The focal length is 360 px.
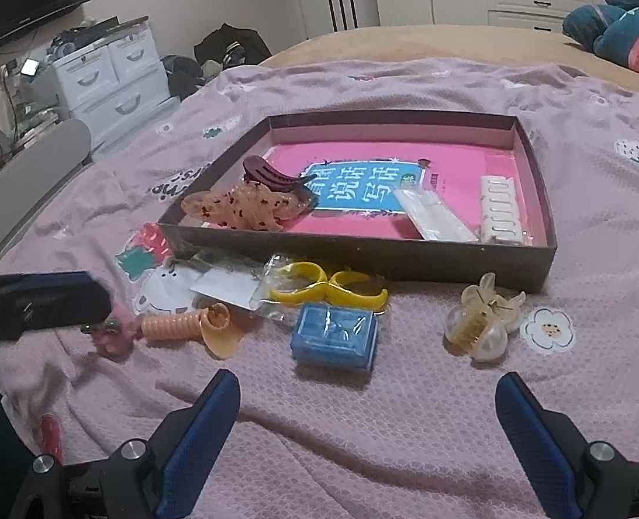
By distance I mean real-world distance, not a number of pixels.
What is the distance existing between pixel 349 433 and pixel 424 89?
0.472m

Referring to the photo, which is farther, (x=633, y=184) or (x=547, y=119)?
(x=547, y=119)

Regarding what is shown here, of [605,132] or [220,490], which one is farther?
[605,132]

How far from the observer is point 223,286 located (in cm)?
24.7

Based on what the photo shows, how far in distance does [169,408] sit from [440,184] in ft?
0.909

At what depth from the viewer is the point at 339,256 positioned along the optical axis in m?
0.232

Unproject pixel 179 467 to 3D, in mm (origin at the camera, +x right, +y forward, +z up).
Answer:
(-35, 70, -47)

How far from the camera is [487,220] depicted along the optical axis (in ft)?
0.684

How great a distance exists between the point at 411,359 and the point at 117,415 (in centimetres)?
19.1

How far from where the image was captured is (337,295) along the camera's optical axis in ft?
0.677

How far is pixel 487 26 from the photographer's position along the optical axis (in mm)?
1259

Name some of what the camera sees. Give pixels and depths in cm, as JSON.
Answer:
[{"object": "pink bedspread", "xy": [635, 260], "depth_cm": 18.9}, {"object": "shallow box", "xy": [543, 224], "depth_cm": 21.1}]

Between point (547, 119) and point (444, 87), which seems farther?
point (444, 87)

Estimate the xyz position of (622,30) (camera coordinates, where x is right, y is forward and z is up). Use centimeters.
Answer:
(89.5, 63.3, 75.3)

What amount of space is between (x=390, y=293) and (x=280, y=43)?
3.350 meters

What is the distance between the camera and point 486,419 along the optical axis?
14.6 cm

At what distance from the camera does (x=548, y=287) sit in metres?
0.196

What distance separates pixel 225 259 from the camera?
0.272 meters
